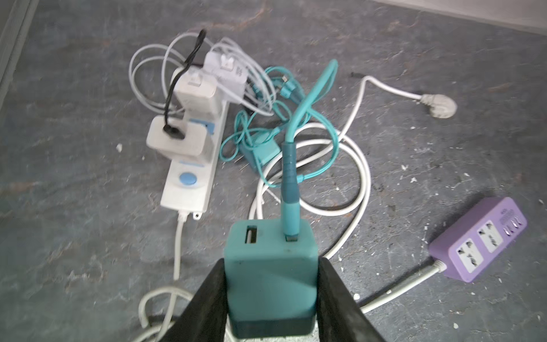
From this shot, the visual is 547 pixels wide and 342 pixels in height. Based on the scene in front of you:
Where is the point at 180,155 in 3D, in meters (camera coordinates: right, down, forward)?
(-0.098, -0.015, 0.204)

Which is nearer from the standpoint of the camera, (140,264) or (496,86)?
(140,264)

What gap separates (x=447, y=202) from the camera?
32.7 cm

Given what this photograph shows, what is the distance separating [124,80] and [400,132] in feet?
1.48

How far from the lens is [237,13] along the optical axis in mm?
329

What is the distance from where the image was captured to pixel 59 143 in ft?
0.83

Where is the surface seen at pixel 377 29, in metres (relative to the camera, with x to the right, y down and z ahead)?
(0.209, -0.266, 0.373)

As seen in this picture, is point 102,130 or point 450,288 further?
point 450,288

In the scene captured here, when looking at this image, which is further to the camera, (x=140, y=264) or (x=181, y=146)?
(x=140, y=264)

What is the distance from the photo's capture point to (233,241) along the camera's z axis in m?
0.09

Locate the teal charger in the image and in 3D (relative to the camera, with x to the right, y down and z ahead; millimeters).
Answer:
(270, 285), at (-1, 44, 83)

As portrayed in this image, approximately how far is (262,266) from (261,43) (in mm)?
346

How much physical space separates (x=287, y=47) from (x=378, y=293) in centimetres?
39.3

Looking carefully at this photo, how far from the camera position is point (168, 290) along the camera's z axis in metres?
0.23

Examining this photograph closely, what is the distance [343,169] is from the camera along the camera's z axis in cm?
30.7

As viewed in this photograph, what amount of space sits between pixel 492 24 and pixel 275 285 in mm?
724

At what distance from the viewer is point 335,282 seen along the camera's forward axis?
0.252 feet

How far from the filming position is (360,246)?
29.0 cm
